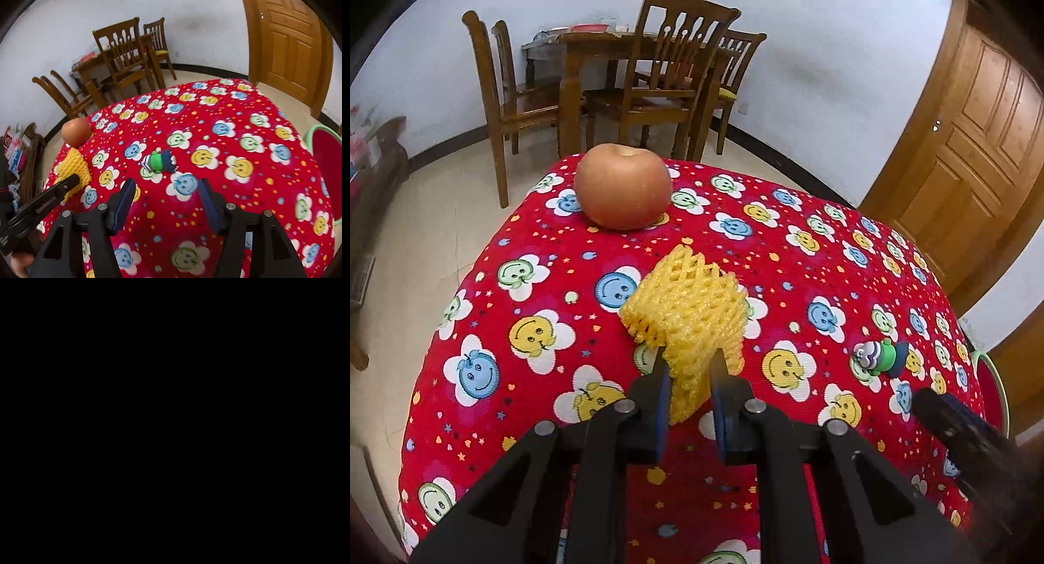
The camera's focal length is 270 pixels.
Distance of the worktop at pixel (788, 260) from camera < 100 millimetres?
nope
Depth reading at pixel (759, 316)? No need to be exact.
172 millimetres
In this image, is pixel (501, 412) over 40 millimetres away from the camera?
yep
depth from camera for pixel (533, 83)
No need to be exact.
1152 millimetres
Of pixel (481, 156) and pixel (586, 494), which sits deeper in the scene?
pixel (481, 156)
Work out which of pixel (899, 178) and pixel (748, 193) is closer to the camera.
pixel (748, 193)
